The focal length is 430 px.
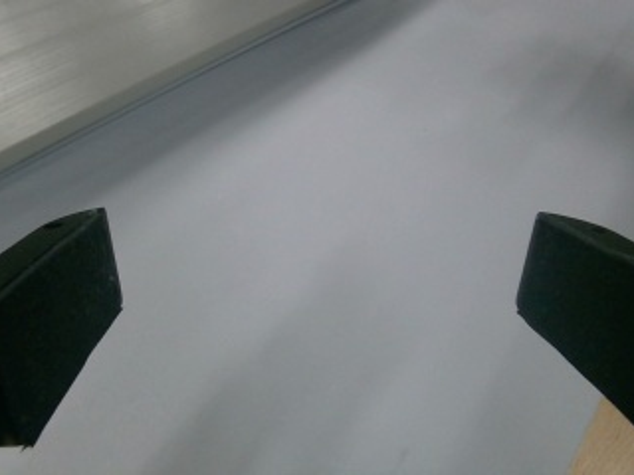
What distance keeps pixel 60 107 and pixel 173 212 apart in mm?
80

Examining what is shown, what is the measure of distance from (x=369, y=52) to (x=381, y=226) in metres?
0.145

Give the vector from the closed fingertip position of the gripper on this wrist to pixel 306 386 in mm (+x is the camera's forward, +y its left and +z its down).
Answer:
(43, 7, 52)

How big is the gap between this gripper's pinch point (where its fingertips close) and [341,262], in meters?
0.077

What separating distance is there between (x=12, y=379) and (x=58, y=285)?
16 mm

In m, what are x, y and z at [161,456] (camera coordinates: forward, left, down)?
(0.136, 0.050, 0.071)

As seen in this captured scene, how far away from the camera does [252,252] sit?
186mm

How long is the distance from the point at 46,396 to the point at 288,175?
162mm

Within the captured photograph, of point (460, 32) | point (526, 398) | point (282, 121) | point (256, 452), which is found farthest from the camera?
point (460, 32)

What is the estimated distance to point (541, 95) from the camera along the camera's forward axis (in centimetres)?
28.1

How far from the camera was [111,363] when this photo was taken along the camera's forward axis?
15.0 cm

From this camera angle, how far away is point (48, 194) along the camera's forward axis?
189 millimetres

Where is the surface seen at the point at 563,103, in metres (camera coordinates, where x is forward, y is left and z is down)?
(0.279, -0.154, -0.084)

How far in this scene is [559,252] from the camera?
0.086m

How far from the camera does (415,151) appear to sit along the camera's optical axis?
0.236 m

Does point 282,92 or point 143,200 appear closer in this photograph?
point 143,200

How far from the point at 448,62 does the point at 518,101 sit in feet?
0.172

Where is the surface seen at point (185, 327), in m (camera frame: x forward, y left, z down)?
(0.162, 0.051, 0.035)

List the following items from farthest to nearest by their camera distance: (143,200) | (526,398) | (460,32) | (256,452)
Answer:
(460,32) > (143,200) > (526,398) > (256,452)

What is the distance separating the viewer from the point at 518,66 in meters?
0.298

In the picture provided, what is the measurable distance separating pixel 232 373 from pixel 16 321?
0.102 m

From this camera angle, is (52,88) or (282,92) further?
(282,92)

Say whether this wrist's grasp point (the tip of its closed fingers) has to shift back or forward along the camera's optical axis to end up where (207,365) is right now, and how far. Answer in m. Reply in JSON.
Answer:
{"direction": "forward", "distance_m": 0.043}

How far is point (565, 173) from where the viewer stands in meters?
0.241

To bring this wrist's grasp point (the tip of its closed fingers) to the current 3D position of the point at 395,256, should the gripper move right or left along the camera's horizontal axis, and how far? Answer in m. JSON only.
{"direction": "right", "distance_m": 0.032}

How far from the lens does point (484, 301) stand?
18.6 centimetres
